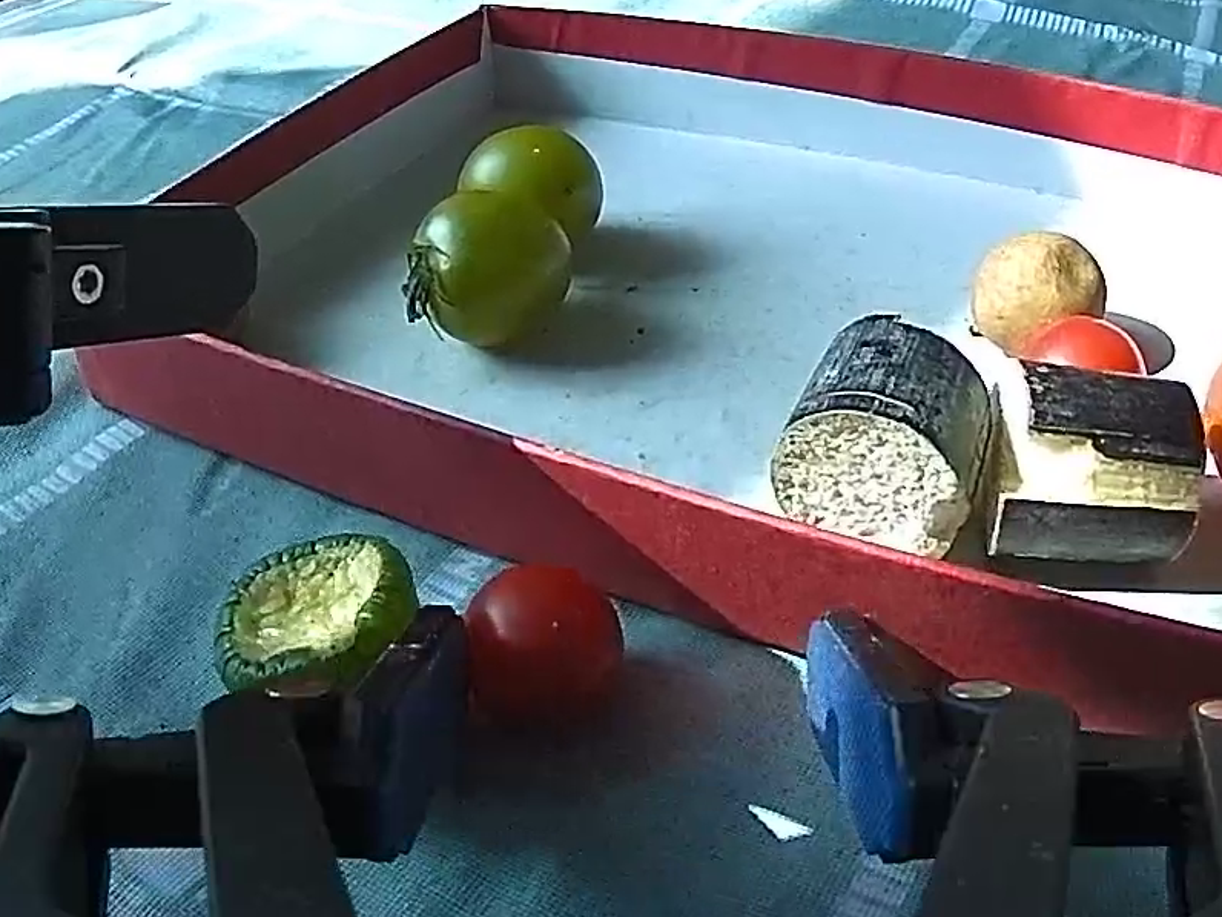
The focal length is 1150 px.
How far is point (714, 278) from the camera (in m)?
0.275
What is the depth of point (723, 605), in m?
0.179
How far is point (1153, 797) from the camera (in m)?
0.081
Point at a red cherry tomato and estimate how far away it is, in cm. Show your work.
Location: (544, 639)
Endpoints: (537, 564), (552, 726)
Apparent size = sqrt((552 - 537)**2 + (726 - 564)**2) = 163 px
Actual size ~ 2.5 cm
Distance from the camera = focal length * actual size / apparent size = 1150 * 2.5 / 163 = 17.6 cm
